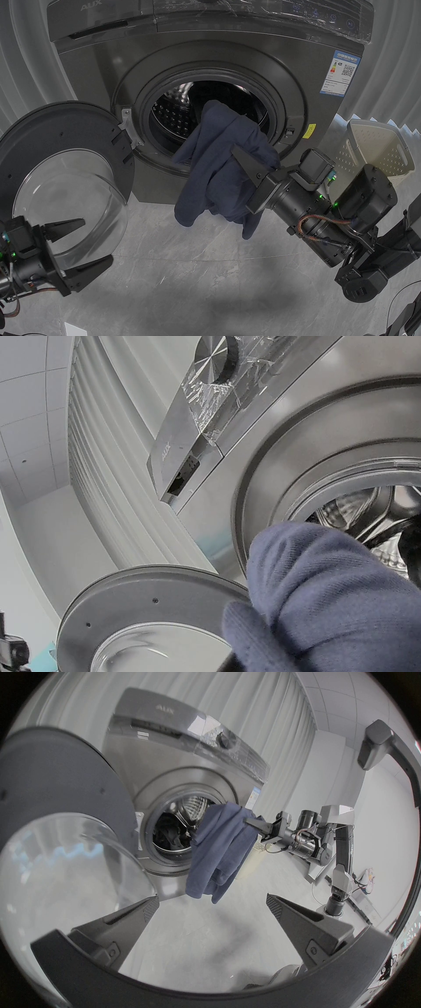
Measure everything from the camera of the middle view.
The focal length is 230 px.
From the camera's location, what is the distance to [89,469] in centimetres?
279.1

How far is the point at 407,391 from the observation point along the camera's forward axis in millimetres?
112

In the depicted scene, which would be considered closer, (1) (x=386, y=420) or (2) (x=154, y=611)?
(1) (x=386, y=420)

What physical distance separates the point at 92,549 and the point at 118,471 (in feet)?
8.30

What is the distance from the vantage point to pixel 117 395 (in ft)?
4.92

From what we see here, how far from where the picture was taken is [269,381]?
189 millimetres

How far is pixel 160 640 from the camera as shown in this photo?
1.045 ft

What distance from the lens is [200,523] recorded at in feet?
1.30

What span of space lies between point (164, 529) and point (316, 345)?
170.1 cm

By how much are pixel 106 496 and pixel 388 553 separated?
8.961 ft

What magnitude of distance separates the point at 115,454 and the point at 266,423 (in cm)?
194.0

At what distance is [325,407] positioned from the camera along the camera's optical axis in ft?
0.55

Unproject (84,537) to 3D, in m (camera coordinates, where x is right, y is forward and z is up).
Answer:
(-2.260, 3.982, -0.588)

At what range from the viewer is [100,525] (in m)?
3.55

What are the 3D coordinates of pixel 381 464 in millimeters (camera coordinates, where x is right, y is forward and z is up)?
(139, 151, 34)

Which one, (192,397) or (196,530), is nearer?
(192,397)

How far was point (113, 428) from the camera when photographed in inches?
69.27

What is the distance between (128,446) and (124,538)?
141.1 cm

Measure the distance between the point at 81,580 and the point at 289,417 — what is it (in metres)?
4.27

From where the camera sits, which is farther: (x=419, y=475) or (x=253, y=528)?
(x=253, y=528)

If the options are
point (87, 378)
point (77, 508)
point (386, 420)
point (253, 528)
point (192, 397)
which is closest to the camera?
point (386, 420)

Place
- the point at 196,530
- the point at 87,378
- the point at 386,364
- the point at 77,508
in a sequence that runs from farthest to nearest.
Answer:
1. the point at 77,508
2. the point at 87,378
3. the point at 196,530
4. the point at 386,364

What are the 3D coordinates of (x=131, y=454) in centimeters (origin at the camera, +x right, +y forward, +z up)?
(-58.8, 166.7, 35.6)
